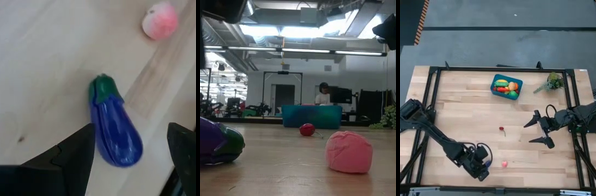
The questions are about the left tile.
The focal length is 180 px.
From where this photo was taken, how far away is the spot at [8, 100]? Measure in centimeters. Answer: That's 12.8 centimeters.
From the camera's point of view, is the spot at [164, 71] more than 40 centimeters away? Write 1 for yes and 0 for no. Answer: 0
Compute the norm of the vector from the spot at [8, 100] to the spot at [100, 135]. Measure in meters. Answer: Best guess: 0.070 meters.
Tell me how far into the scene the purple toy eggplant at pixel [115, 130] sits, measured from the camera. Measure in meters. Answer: I'd estimate 0.125 meters.
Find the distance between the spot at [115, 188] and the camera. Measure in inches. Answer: Around 6.3 inches.
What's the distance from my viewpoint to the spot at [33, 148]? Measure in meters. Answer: About 0.134 meters.
